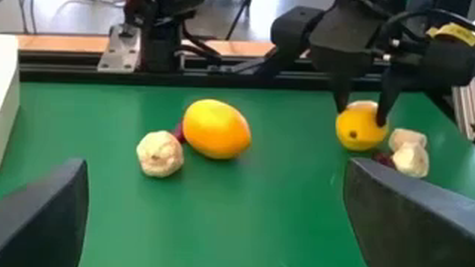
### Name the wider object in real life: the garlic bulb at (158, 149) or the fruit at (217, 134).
the fruit

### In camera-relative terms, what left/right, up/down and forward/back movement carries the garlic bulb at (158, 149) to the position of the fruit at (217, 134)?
58 mm right, 13 mm up and 23 mm forward

